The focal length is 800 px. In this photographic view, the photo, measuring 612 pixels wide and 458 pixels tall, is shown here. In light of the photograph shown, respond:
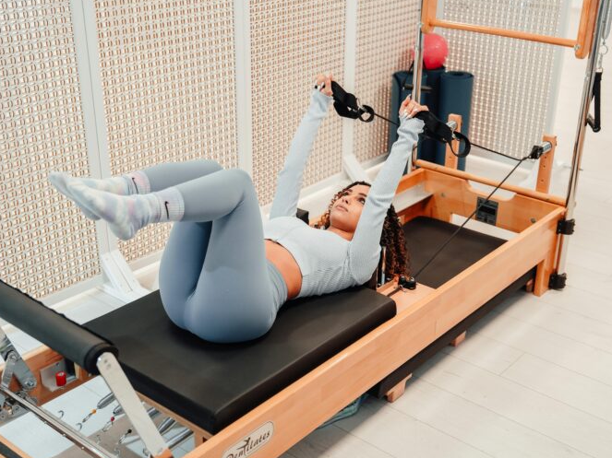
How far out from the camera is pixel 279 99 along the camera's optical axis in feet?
13.0

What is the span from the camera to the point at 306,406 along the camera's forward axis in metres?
2.24

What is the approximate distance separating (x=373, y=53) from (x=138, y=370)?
2.85 m

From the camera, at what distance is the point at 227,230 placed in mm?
2128

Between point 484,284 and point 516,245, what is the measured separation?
0.83 ft

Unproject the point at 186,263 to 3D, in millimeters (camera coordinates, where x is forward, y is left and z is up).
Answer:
(2241, 334, -96)

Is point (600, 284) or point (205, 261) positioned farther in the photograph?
point (600, 284)

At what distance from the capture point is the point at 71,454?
8.11 ft

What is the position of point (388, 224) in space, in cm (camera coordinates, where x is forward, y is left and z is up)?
(284, -29, 2)

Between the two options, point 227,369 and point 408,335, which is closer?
point 227,369

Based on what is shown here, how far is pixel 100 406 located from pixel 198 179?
2.94ft

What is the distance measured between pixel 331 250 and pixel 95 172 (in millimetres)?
1170

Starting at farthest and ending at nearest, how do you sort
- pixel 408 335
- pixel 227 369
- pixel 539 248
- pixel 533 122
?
pixel 533 122
pixel 539 248
pixel 408 335
pixel 227 369

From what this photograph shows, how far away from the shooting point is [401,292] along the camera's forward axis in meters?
2.83

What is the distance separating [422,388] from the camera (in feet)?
9.19

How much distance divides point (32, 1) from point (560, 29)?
2863mm

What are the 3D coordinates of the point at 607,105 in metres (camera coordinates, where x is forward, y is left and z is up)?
(6.27, -2.39, 0.98)

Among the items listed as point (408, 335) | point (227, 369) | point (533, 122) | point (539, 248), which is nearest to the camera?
point (227, 369)

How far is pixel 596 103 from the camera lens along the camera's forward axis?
3173 millimetres

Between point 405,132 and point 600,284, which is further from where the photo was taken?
point 600,284

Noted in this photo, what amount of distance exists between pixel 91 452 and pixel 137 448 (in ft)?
1.73

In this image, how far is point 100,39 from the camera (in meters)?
3.07

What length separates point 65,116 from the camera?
3049 mm
